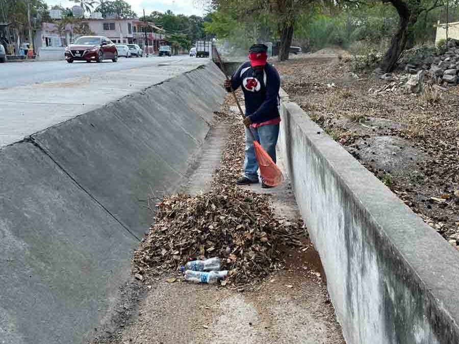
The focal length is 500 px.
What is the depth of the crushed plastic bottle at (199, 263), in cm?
473.4
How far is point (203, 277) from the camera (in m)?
4.602
